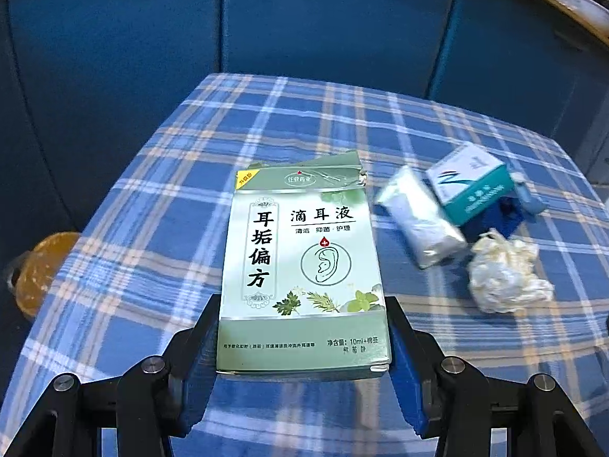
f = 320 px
In the comparison between the checked cloth near (158, 259) and the green box near (304, 274), the closer to the camera is the green box.
The green box near (304, 274) measures 56 millimeters across.
